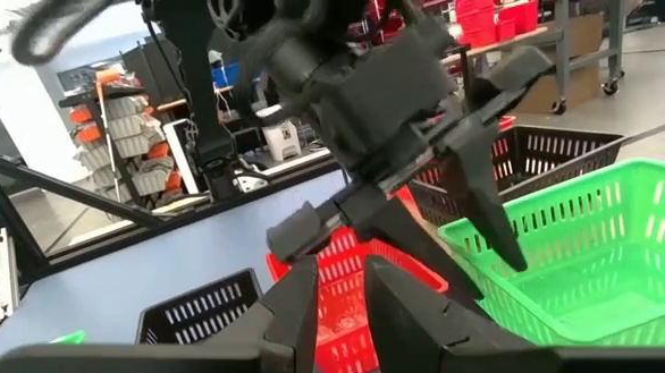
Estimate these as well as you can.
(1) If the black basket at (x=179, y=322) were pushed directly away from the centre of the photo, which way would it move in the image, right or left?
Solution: Left.
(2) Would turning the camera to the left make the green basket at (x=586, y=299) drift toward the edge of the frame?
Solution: Yes.
